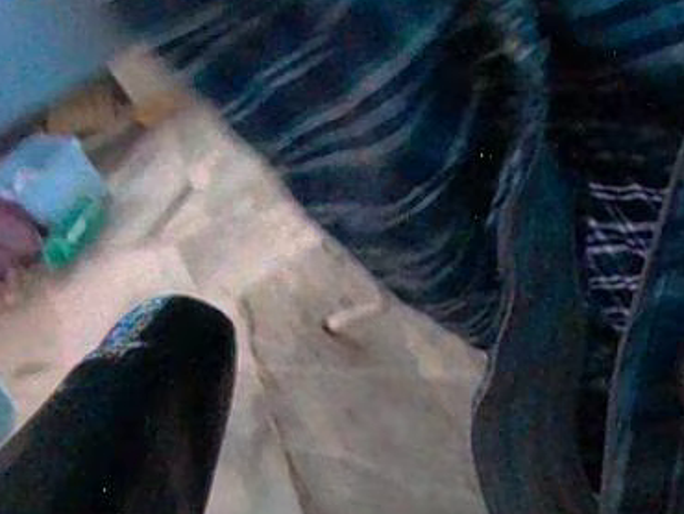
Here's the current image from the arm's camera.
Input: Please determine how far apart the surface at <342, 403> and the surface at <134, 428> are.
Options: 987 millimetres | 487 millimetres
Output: 987 millimetres
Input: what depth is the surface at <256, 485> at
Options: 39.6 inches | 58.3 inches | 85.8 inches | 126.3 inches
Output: 39.6 inches
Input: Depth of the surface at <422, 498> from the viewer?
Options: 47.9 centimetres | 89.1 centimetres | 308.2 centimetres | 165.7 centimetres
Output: 89.1 centimetres
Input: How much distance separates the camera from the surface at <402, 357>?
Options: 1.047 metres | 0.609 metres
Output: 1.047 metres
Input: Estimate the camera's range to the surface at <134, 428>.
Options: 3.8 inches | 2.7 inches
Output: 2.7 inches
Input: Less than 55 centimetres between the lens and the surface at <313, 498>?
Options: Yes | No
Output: No
